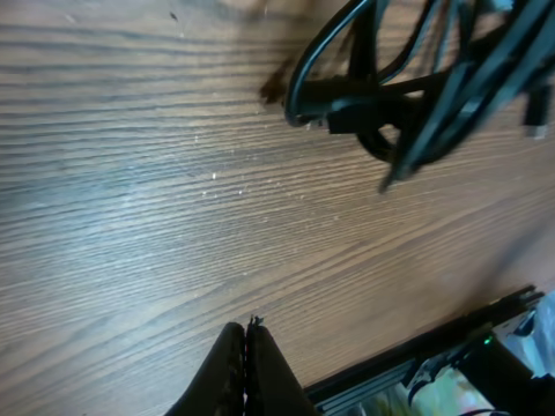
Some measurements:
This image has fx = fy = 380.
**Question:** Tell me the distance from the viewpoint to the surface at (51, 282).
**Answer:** 169 mm.

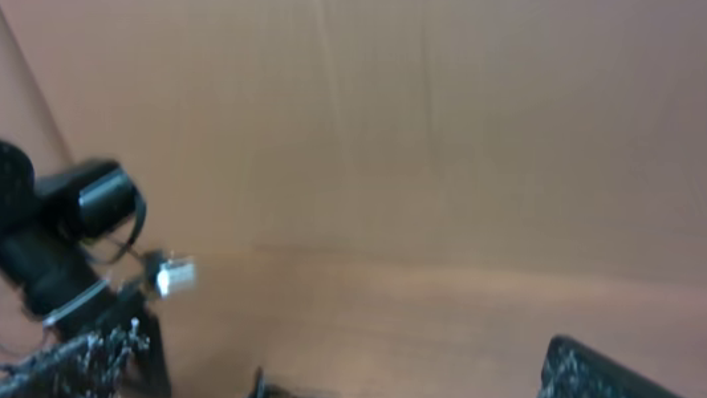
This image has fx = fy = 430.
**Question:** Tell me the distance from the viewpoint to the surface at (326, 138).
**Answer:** 659 mm.

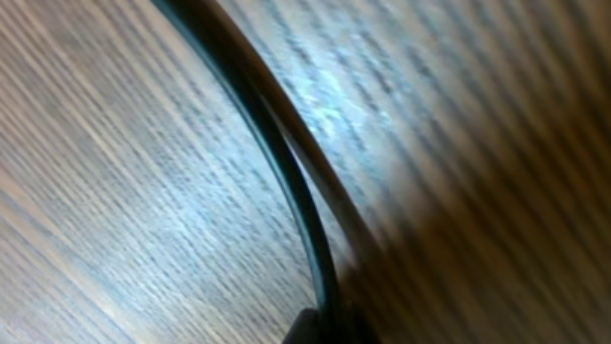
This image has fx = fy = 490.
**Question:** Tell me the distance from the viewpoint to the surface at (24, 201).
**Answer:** 128 mm.

